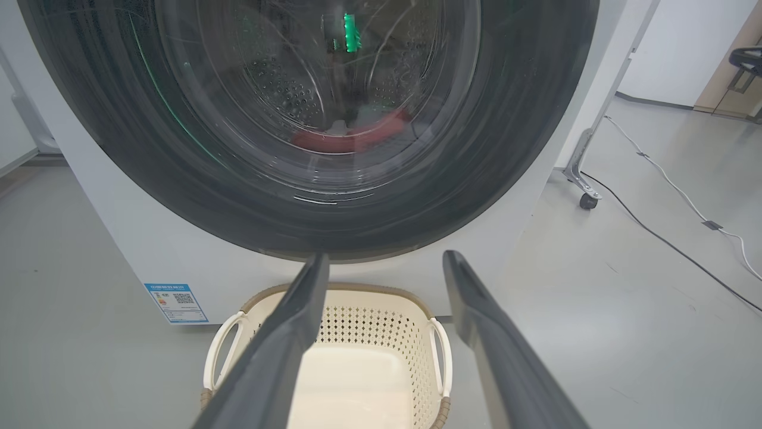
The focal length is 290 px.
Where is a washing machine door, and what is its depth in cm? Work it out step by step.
Pixel: (523, 118)
Edges: (87, 131), (553, 131)
Span in the image = 553 - 87 = 466 px
Actual span ≈ 42.6 cm
Distance = focal length · actual span / span in the image = 290 · 42.6 / 466 = 26.5 cm
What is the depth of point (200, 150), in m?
0.306
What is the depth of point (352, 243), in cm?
37.2
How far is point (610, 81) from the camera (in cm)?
82.8
